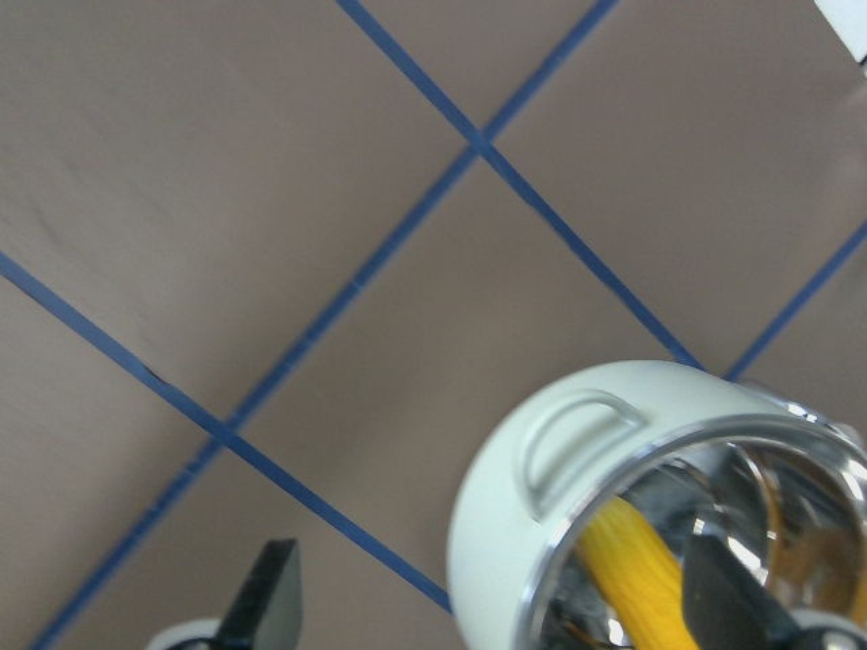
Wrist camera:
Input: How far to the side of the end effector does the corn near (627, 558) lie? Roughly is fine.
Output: 10 cm right
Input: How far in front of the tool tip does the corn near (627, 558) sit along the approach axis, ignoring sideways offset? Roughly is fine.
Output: 18 cm
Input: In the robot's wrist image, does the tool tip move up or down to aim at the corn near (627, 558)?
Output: down
